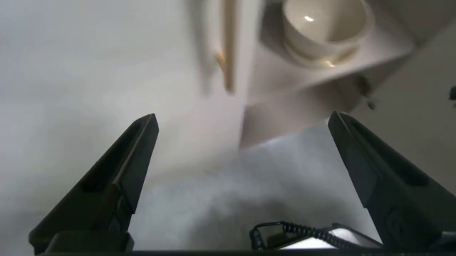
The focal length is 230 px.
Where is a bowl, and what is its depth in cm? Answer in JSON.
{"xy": [328, 24], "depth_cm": 45.3}
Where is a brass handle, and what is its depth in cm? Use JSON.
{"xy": [229, 46], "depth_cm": 17.5}
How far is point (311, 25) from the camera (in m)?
0.458
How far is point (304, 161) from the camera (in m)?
0.805
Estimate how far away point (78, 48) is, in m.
0.158
